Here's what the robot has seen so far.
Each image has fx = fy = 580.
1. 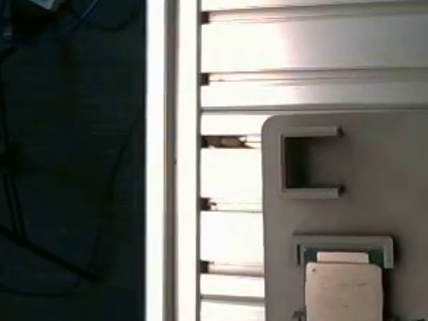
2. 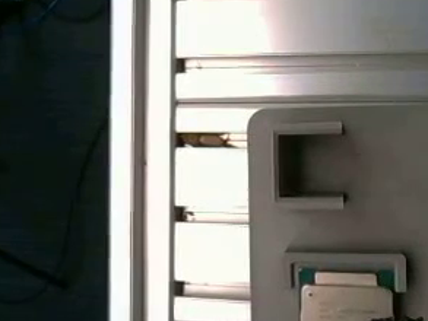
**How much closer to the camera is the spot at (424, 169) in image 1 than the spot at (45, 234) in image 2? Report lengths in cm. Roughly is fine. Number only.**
95

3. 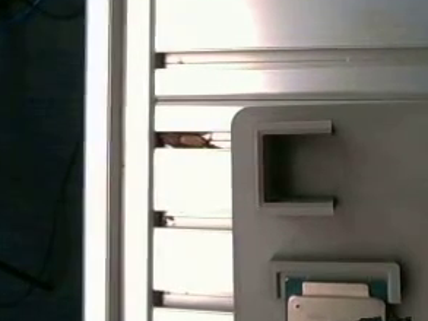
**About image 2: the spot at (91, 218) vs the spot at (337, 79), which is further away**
spot at (91, 218)

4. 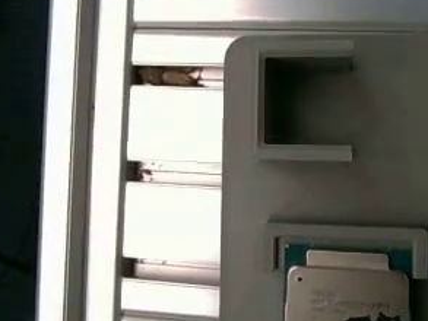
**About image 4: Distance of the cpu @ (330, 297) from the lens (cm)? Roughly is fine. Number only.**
21

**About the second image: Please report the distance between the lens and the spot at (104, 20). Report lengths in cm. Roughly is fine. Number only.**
123

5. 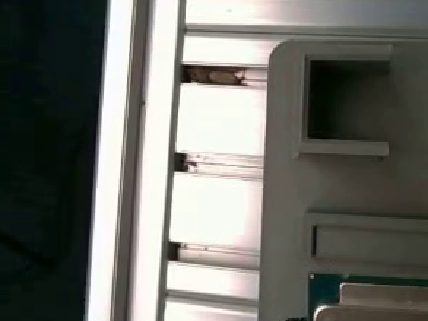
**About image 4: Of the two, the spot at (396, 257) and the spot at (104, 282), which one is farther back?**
spot at (104, 282)

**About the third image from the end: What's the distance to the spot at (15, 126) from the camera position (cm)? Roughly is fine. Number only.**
125

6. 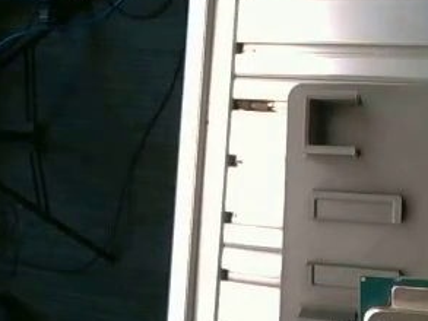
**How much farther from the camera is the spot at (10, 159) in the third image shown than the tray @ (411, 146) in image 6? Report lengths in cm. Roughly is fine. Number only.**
92

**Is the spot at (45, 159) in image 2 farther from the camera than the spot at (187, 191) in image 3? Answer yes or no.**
Yes

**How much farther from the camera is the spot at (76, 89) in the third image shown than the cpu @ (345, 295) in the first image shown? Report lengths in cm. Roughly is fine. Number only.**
90

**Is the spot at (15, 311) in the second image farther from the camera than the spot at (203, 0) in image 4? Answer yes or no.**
Yes

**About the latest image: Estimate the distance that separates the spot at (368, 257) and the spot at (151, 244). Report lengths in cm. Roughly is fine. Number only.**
91

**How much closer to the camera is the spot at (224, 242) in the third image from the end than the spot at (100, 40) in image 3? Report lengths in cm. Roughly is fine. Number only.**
6

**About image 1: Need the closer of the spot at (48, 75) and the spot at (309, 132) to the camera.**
spot at (309, 132)

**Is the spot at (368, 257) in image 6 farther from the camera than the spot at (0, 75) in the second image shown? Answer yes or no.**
No

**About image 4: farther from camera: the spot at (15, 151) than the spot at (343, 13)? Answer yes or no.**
Yes

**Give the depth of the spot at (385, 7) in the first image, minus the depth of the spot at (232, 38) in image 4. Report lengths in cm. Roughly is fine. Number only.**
10

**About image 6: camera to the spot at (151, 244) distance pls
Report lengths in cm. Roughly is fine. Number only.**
122

